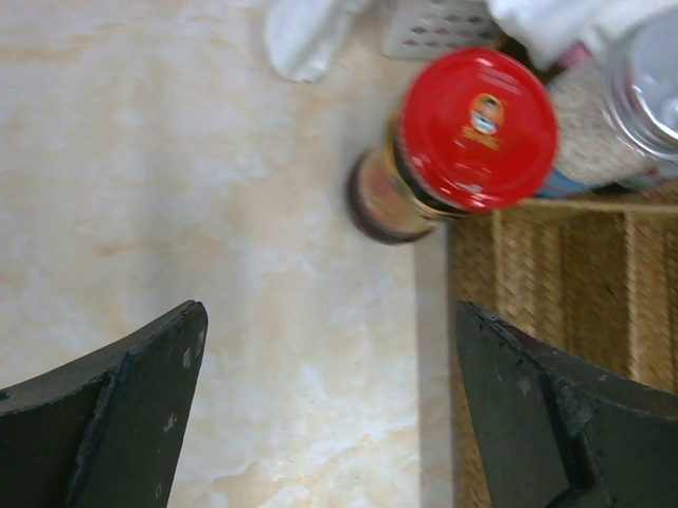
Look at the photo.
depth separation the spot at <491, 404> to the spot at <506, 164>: 2.5 inches
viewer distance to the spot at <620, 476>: 2.6 inches
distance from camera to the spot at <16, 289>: 10.5 inches
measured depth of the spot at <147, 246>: 11.1 inches
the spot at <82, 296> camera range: 10.7 inches
